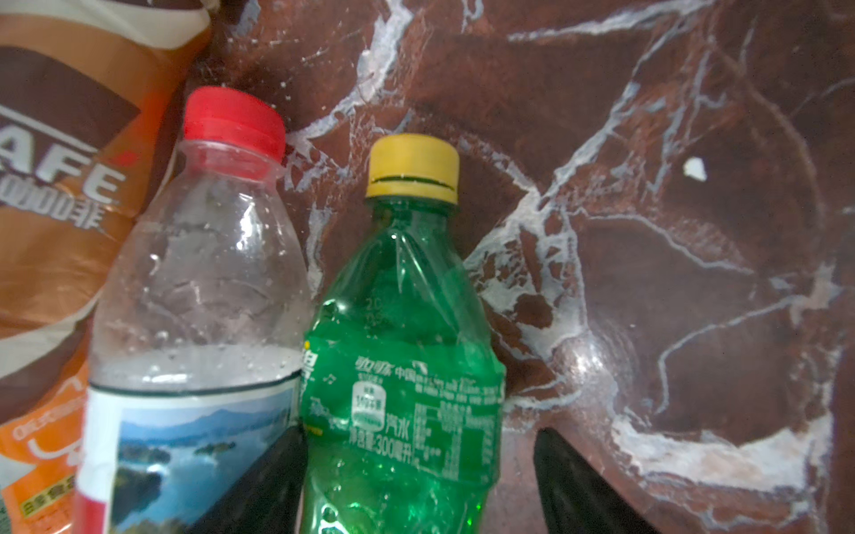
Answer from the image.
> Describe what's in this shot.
Two plastic drink bottles, one clear and one green, lie beside a brown and orange coffee packet on a dark reddish-brown marbled surface, with dark gripper tips at the bottom edge.
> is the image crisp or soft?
Somewhat soft and blurry
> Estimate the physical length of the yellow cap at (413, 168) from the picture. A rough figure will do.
About 3 cm.
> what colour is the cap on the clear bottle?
Red
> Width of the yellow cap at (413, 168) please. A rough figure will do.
About 2 cm.
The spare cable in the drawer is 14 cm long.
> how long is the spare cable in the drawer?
The spare cable is 14 cm long.
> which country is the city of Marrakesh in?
Morocco
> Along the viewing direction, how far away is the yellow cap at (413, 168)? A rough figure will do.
About 9 cm.
